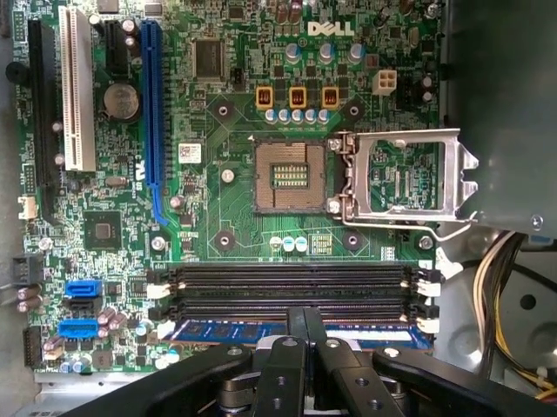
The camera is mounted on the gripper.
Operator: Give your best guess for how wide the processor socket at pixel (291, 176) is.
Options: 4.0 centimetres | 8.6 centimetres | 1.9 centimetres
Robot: 4.0 centimetres
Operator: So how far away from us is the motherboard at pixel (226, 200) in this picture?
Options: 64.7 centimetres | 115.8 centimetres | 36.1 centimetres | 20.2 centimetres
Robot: 20.2 centimetres
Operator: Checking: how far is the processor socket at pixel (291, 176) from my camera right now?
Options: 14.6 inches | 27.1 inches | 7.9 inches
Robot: 7.9 inches
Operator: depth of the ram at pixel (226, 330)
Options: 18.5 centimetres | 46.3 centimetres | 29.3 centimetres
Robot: 18.5 centimetres
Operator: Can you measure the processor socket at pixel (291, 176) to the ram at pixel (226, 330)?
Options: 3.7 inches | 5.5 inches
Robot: 3.7 inches
